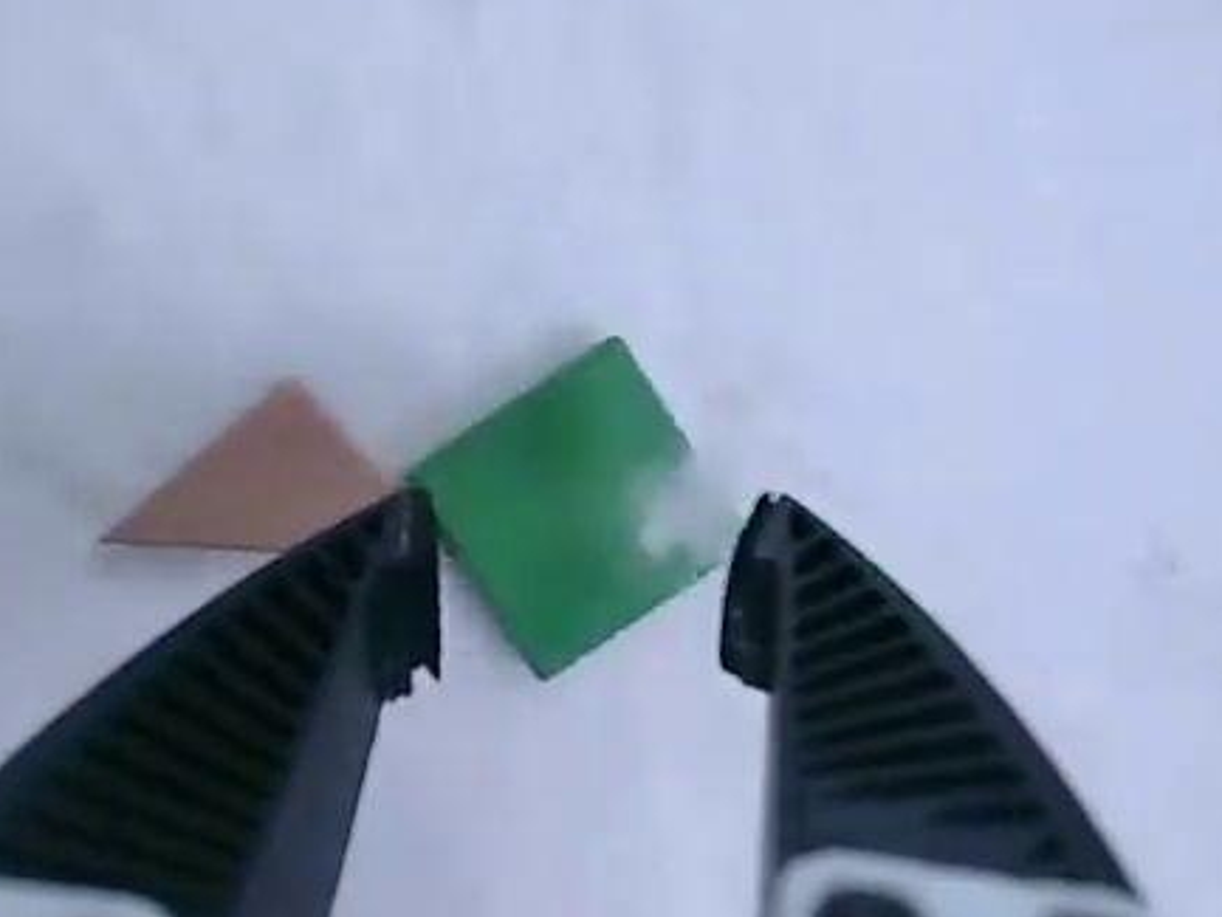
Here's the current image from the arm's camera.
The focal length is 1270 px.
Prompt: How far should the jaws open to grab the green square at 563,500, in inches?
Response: 1.4

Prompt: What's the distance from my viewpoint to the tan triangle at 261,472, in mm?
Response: 176

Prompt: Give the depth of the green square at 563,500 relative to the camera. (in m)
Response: 0.178

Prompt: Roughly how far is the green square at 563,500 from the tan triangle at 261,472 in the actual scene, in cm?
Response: 4.2

